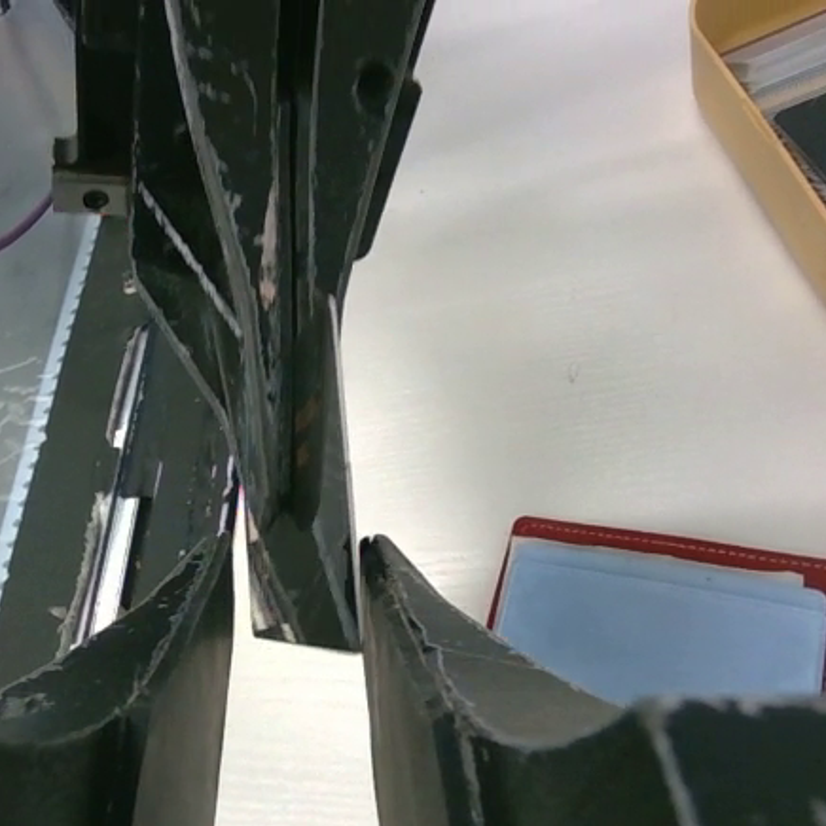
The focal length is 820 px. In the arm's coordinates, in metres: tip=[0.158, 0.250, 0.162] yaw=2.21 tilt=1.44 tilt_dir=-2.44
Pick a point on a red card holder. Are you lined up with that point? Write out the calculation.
Red card holder: at (823, 576)
Where the gripper would land if it went straight down: (294, 549)
Error right in the image ≈ 0.113 m
Error up in the image ≈ 0.034 m (as if seen from straight overhead; perspective puts the point's pixel below the landing spot)
Image right, in the arm's axes = (cos(yaw), sin(yaw)) = (cos(2.21), sin(2.21)) = (-0.597, 0.803)
Image up, in the arm's axes = (-sin(yaw), cos(yaw)) = (-0.803, -0.597)
Move = error right × image right + error up × image up = 0.113 × (-0.597, 0.803) + 0.034 × (-0.803, -0.597) = (-0.095, 0.070) m
Target = tip + move = (0.158, 0.250) + (-0.095, 0.070) = (0.063, 0.320) m
Distance to move = √((-0.095)² + 0.070²) = 0.118 m
Lined up (within 0.02 m)? 0.118 ≥ 0.02, so no
